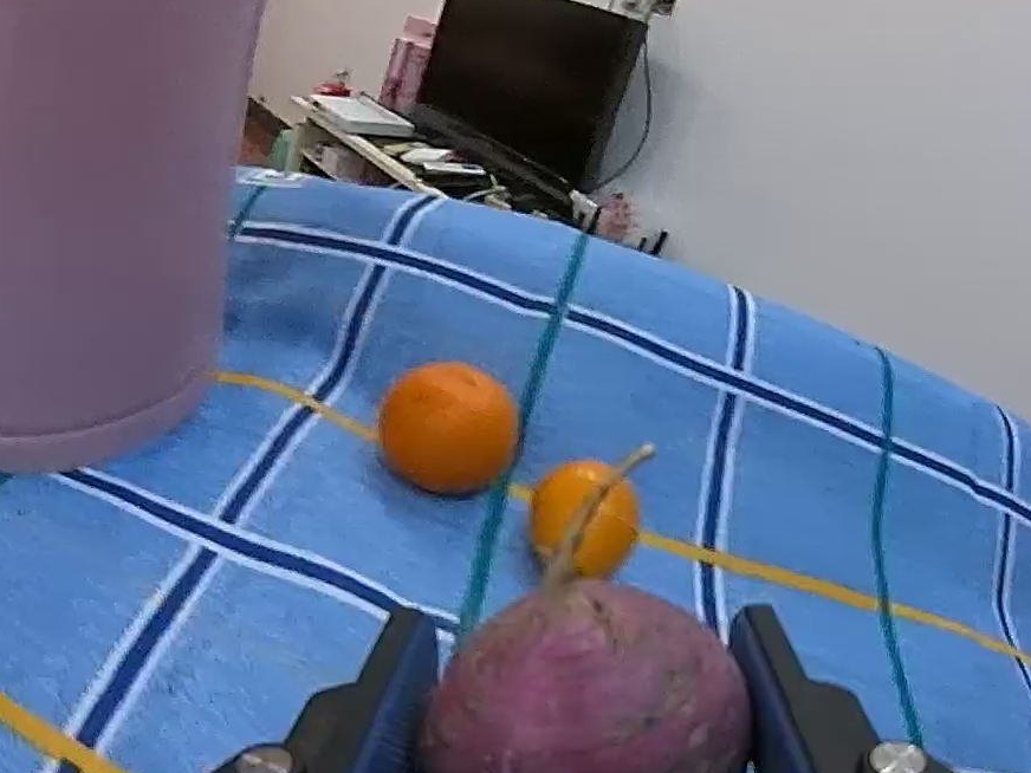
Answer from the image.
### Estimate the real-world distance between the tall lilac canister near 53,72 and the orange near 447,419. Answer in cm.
around 16.1 centimetres

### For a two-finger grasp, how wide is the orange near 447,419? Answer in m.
around 0.046 metres

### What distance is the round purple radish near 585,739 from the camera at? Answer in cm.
around 8.2 centimetres

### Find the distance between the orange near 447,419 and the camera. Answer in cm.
around 23.2 centimetres

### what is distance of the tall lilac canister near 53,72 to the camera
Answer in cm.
around 12.7 centimetres

